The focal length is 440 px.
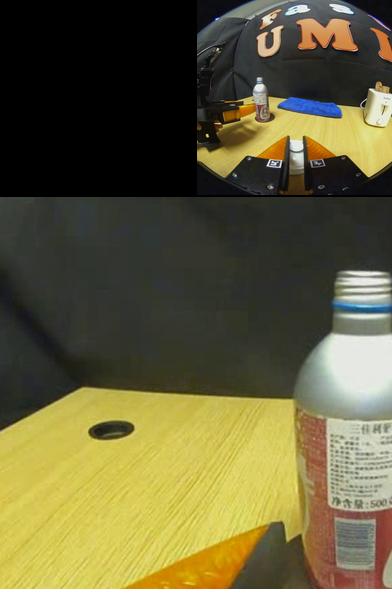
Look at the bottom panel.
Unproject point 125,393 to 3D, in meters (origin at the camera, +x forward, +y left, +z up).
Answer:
(0.657, 0.110, -0.003)

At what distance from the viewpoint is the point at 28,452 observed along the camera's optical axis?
518 millimetres

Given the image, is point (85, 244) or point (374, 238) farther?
point (85, 244)

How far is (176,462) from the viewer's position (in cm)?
45.8

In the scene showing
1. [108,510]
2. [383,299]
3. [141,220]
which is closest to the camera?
[383,299]

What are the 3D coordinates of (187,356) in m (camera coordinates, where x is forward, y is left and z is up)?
(0.589, 0.013, 0.056)

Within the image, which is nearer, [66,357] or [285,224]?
[285,224]

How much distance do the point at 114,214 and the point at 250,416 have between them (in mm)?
346

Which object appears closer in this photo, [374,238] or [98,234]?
[374,238]

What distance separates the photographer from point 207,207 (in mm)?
475

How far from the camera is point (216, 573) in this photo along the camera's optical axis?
13.0cm

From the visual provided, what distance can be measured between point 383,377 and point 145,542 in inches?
9.88

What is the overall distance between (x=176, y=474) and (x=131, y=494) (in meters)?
0.055

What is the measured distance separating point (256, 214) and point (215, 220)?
5.2 cm

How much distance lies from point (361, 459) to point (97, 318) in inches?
19.72

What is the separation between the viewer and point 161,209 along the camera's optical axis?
1.627 feet

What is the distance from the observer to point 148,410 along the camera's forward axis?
0.592 meters

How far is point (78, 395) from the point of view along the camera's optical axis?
2.218 feet

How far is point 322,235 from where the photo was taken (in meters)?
0.443

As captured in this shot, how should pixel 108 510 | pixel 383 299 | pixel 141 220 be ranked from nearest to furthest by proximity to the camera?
pixel 383 299 → pixel 108 510 → pixel 141 220

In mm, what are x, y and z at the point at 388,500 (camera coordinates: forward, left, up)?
(190, -90, -63)

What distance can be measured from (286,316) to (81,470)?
31.9cm

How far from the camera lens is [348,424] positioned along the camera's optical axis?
17.9cm
